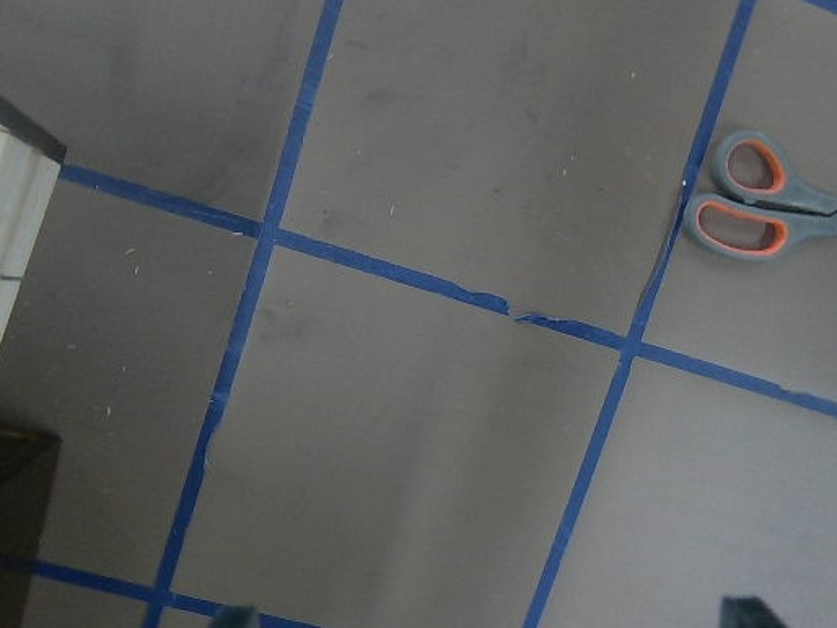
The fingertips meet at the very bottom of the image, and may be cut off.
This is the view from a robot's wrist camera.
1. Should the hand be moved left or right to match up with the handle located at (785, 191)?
right
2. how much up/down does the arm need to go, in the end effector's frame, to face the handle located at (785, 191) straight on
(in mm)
up 121 millimeters
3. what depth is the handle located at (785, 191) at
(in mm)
481 millimeters
